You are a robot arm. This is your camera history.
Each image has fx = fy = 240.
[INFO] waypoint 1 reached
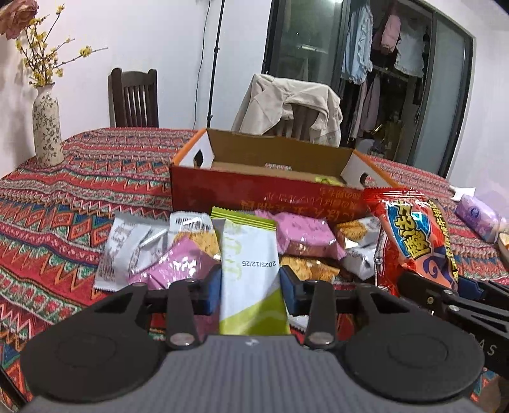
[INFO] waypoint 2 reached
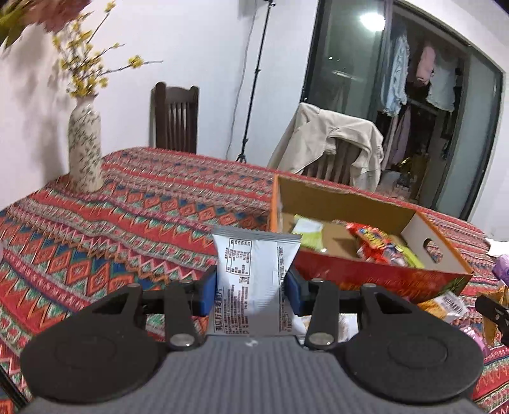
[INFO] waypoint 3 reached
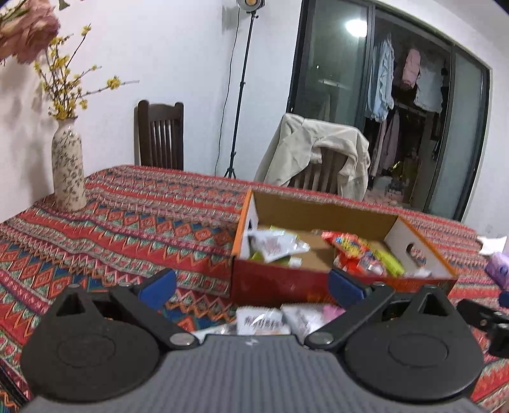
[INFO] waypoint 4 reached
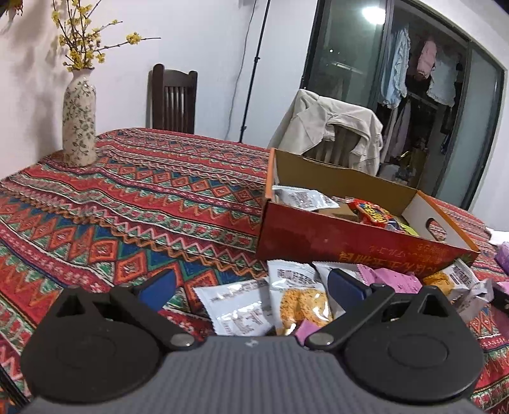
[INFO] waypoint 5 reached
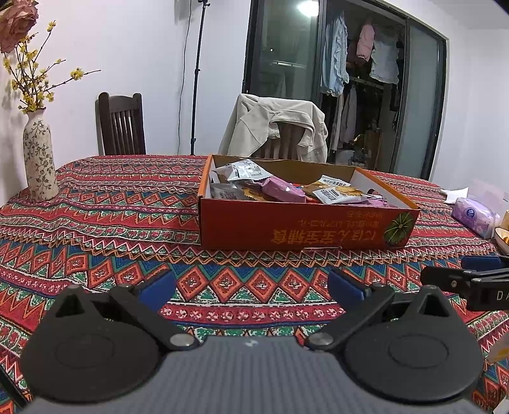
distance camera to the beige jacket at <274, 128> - 122.6 cm
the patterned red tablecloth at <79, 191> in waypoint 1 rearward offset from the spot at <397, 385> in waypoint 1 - 28.4 cm
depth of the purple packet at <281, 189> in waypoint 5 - 31.9 cm
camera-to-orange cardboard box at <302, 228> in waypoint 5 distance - 28.8 cm
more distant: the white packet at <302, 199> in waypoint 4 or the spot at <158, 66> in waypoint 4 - the spot at <158, 66> in waypoint 4
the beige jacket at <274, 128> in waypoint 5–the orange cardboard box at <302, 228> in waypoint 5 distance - 104.9 cm
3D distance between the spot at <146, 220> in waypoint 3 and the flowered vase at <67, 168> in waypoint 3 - 19.8 cm
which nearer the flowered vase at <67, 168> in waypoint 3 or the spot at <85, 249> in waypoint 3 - the spot at <85, 249> in waypoint 3
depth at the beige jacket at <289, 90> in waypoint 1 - 113.0 cm
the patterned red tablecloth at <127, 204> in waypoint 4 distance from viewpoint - 29.4 cm
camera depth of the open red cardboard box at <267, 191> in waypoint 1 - 28.0 cm
